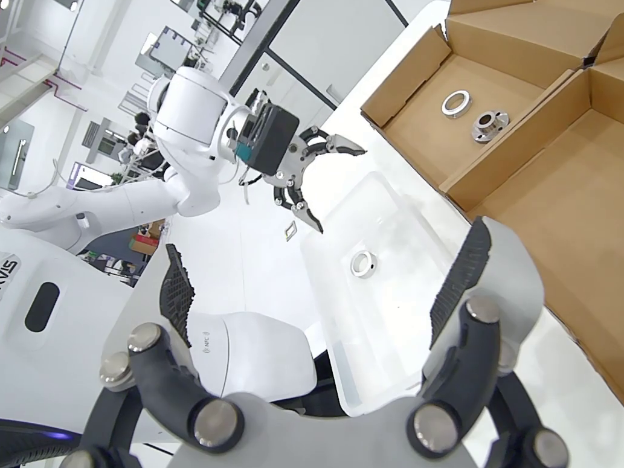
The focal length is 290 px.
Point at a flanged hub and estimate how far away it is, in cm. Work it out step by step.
Location: (488, 125)
Opposite edges: (473, 138), (503, 111)
Size in pixels = sqrt((503 - 473)^2 + (138 - 111)^2) = 40 px
True size ≈ 5.9 cm
Distance from the camera = focal length * true size / size in pixels = 290 * 5.9 / 40 = 42.8 cm
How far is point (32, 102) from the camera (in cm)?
455.9
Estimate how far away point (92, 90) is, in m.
5.051
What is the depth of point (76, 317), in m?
0.365
